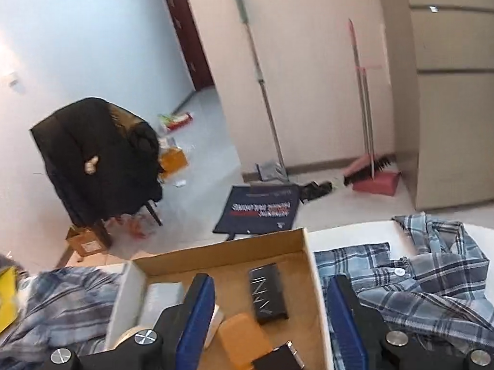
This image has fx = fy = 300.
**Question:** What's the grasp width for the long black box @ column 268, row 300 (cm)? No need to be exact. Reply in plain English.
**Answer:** It's about 4 centimeters across.

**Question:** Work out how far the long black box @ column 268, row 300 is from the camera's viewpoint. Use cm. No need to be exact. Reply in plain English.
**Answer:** 31 centimeters or so.

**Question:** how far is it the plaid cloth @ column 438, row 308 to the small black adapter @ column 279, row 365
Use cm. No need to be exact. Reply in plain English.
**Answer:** Roughly 16 centimeters.

